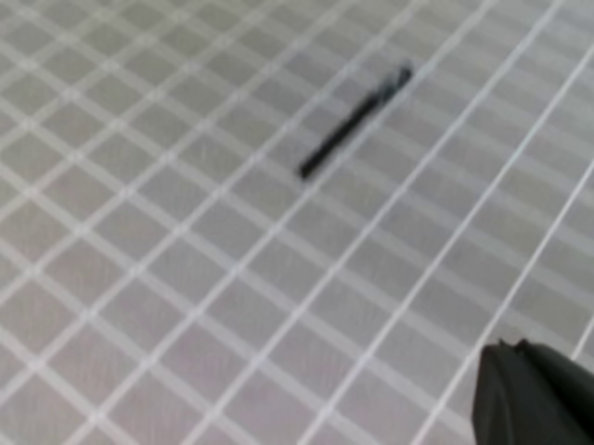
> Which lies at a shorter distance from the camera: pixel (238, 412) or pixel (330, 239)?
pixel (238, 412)
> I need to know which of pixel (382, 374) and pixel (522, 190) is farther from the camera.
pixel (522, 190)
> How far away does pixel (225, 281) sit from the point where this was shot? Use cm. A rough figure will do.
~36 cm
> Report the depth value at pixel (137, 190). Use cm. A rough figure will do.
~39 cm
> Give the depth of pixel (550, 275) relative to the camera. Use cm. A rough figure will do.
~37 cm
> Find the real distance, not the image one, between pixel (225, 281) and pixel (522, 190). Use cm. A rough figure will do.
~22 cm
